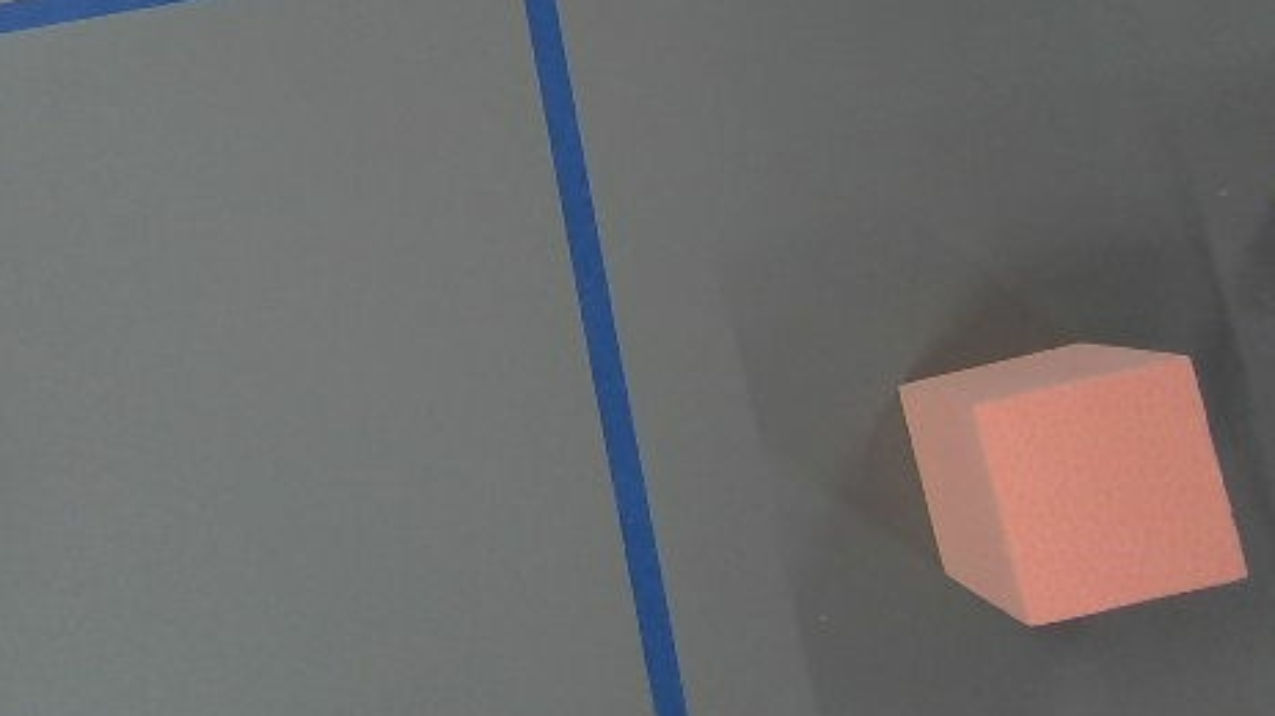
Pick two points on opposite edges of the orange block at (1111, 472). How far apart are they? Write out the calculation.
True span: about 8.1 cm
Opposite edges: (929, 516), (1213, 448)
Span in pixels = sqrt((1213 - 929)^2 + (516 - 448)^2) = 292 px
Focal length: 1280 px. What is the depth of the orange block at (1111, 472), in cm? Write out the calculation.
Depth = focal length * true span / span in pixels = 1280 * 8.1 / 292 = 35.5 cm
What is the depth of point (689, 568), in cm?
40.1
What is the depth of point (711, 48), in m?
0.41
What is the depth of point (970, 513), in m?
0.36
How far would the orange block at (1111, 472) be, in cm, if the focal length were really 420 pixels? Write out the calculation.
Depth = focal length * true span / span in pixels = 420 * 8.1 / 292 = 11.7 cm
